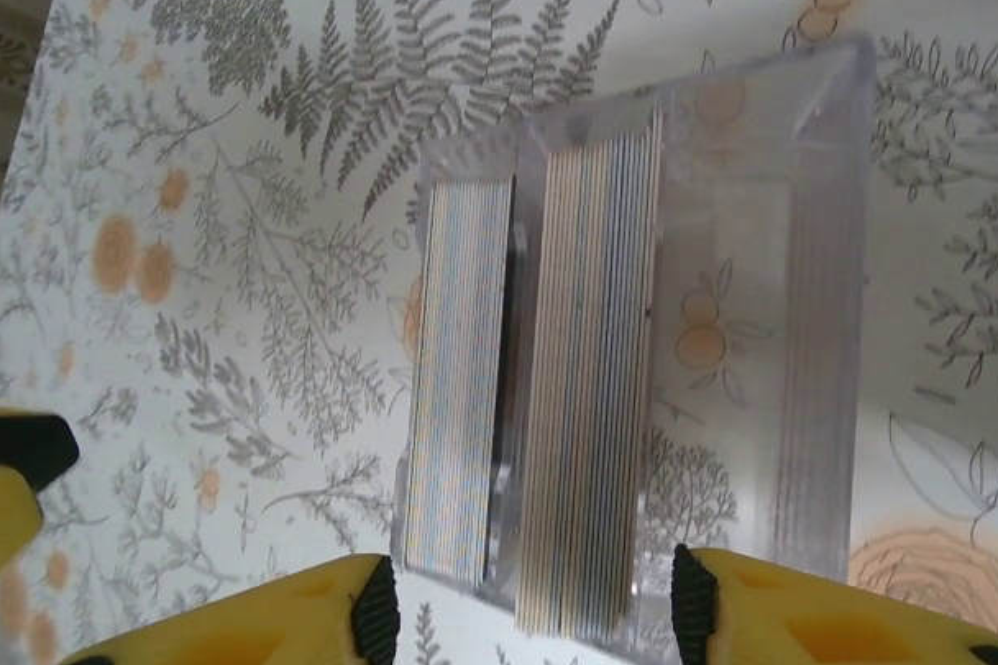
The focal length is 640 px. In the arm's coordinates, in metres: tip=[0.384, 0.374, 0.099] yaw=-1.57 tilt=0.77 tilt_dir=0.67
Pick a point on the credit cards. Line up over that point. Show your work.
Credit cards: pixel (596, 386)
Where the gripper would land: (581, 560)
Error right in the image ≈ 0.004 m
Error up in the image ≈ 0.029 m
Image right, in the arm's axes = (cos(yaw), sin(yaw)) = (cos(-1.57), sin(-1.57)) = (0.001, -1.000)
Image up, in the arm's axes = (-sin(yaw), cos(yaw)) = (1.000, 0.001)
Move = error right × image right + error up × image up = 0.004 × (0.001, -1.000) + 0.029 × (1.000, 0.001) = (0.029, -0.004) m
New position = tip + move = (0.384, 0.374) + (0.029, -0.004) = (0.413, 0.370) m
Length of the move = √(0.029² + (-0.004)²) = 0.029 m
Lined up before moving (within 0.02 m)? 0.029 ≥ 0.02, so no
